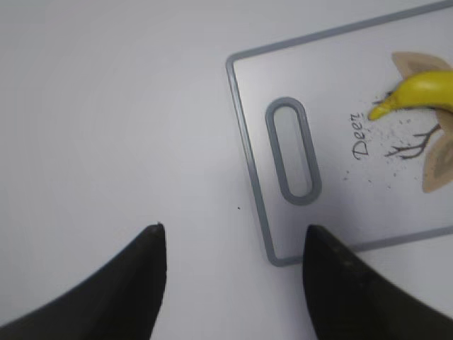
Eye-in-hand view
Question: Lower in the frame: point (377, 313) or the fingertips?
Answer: Point (377, 313)

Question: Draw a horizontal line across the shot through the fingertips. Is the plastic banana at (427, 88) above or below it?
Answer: Above

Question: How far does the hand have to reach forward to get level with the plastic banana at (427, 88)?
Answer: 19.6 centimetres

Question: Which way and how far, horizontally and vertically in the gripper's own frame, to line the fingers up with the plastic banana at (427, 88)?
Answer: Right: 16.3 centimetres, then up: 2.5 centimetres

